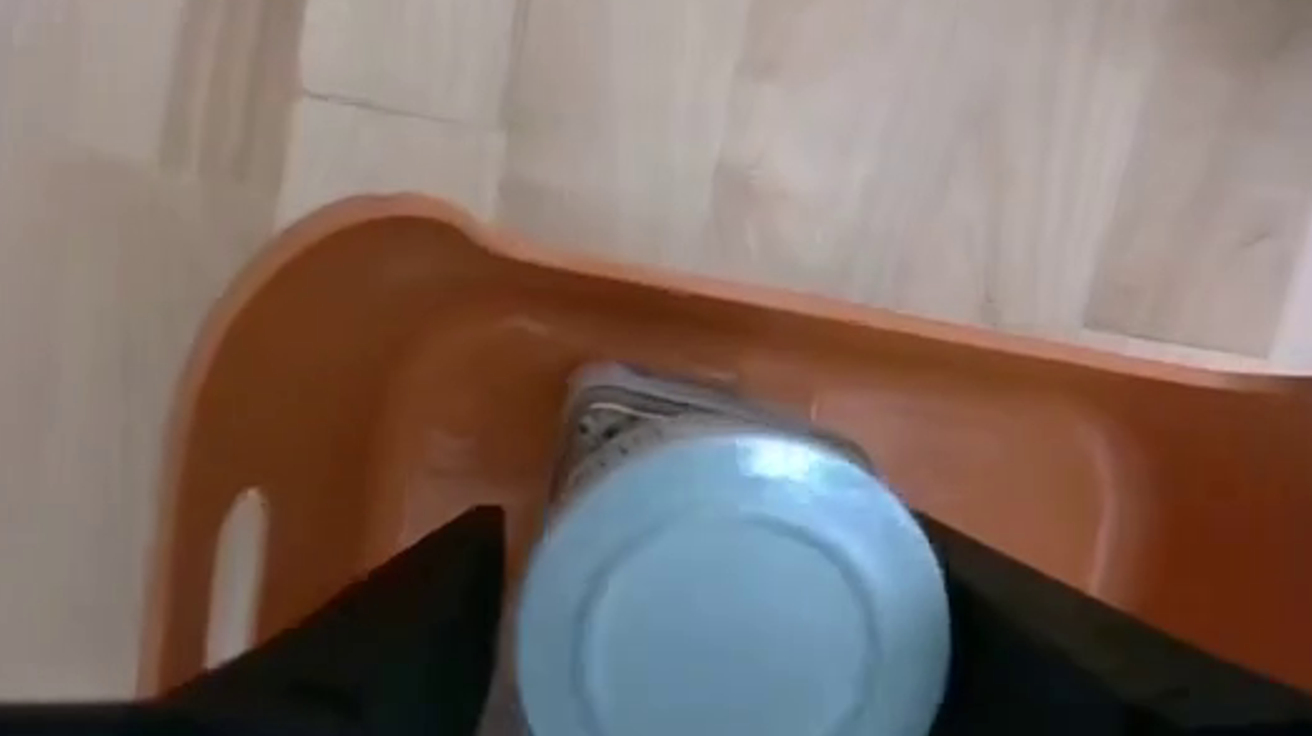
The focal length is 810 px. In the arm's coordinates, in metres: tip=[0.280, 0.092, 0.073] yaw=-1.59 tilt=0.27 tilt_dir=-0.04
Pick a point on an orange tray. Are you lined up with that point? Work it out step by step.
Orange tray: at (1195, 489)
Where the gripper would land: (690, 535)
Error right in the picture ≈ 0.114 m
Error up in the picture ≈ -0.006 m (measured in the arm's xy plane; from this camera angle, the point appears above the landing spot)
Picture right, in the arm's axes = (cos(yaw), sin(yaw)) = (cos(-1.59), sin(-1.59)) = (-0.019, -1.000)
Picture up, in the arm's axes = (-sin(yaw), cos(yaw)) = (1.000, -0.019)
Move = error right × picture right + error up × picture up = 0.114 × (-0.019, -1.000) + (-0.006) × (1.000, -0.019) = (-0.008, -0.114) m
Goal = tip + move = (0.280, 0.092) + (-0.008, -0.114) = (0.272, -0.022) m
Length of the move = √((-0.008)² + (-0.114)²) = 0.114 m
Lined up (within 0.02 m)? 0.114 ≥ 0.02, so no
